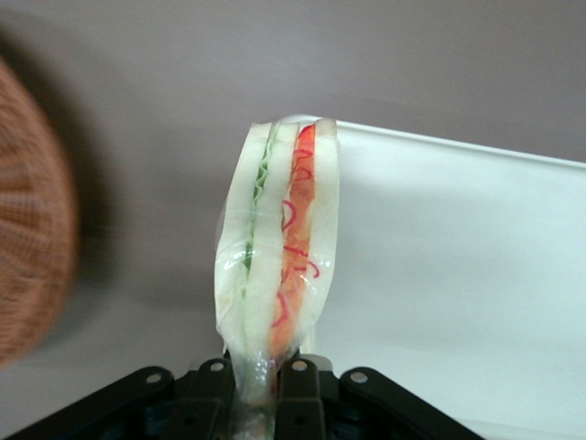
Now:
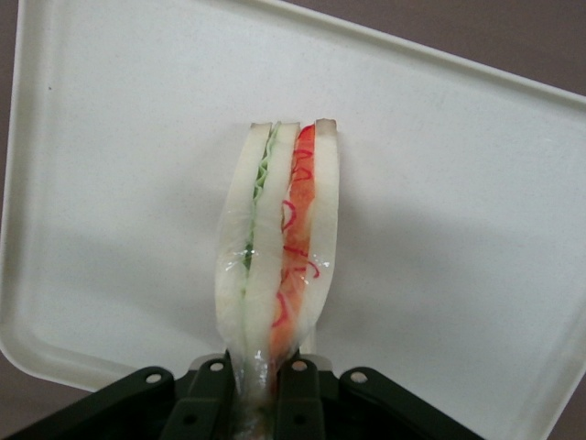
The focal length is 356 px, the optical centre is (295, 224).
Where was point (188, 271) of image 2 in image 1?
[370, 326]
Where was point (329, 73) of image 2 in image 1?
[476, 178]
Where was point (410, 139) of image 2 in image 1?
[537, 216]
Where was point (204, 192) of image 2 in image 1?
[383, 269]
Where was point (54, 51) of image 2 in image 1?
hidden
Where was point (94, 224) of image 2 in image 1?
hidden
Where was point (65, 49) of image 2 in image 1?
hidden
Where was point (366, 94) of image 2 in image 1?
[504, 189]
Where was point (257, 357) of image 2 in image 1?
moved
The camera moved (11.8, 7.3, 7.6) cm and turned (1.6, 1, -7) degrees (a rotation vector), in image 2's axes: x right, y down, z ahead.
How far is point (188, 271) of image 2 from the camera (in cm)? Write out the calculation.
In image 1: (370, 326)
Lens distortion: small
Without the rotation = (370, 326) rotated by (-1.6, -1, 7) degrees = (351, 345)
Shift in x = 351 − 188 = 163 px
Pixels from centre = 351 − 295 = 56 px
Depth = (focal length × move right − pixels from centre × move ahead) ÷ shift = (356 × 11.8 − 56 × 7.6) ÷ 163 = (4200.8 − 425.6) ÷ 163 = 3775.2 ÷ 163 = 23.2 cm
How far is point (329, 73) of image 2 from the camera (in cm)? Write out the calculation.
In image 1: (476, 178)
Lens distortion: small
Without the rotation = (476, 178) rotated by (-1.6, -1, 7) degrees = (471, 210)
Shift in x = 471 − 329 = 142 px
Pixels from centre = 471 − 295 = 176 px
Depth = (focal length × move right − pixels from centre × move ahead) ÷ shift = (356 × 11.8 − 176 × 7.6) ÷ 142 = (4200.8 − 1337.6) ÷ 142 = 2863.2 ÷ 142 = 20.2 cm
